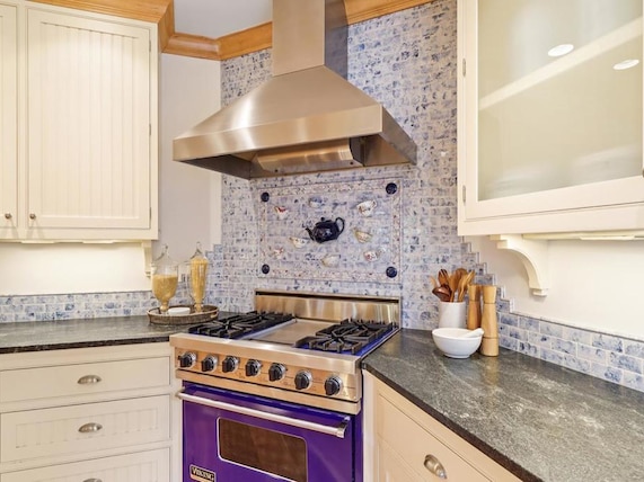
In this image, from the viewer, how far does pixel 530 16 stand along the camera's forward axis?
1055 millimetres

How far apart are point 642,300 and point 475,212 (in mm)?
494

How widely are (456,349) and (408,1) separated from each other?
164 centimetres

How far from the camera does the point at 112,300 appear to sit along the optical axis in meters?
2.07

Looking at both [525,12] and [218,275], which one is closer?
[525,12]

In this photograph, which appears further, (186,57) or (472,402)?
(186,57)

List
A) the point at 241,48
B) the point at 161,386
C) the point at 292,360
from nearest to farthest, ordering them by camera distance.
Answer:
the point at 292,360 < the point at 161,386 < the point at 241,48

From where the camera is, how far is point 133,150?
74.1 inches

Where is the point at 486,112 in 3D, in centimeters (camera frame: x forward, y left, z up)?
(120, -55, 43)

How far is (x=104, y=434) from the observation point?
1.58 meters

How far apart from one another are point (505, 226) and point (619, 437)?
56 centimetres

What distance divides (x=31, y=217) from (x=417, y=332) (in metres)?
1.90

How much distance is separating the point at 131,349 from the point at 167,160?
3.72 feet

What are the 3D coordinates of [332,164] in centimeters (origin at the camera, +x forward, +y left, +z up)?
(191, -5, 40)

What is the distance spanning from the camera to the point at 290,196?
209 centimetres

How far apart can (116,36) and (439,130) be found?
168cm

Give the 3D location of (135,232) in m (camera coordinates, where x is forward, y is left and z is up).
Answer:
(1.89, 0.96, 0.04)

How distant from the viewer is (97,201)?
5.99 ft

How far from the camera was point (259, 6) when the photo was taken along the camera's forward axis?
6.34 ft

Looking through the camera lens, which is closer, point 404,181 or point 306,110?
point 306,110

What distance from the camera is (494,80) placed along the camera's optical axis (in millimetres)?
1176

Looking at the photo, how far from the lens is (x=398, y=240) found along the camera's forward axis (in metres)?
1.82

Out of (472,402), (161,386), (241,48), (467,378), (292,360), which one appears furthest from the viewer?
(241,48)
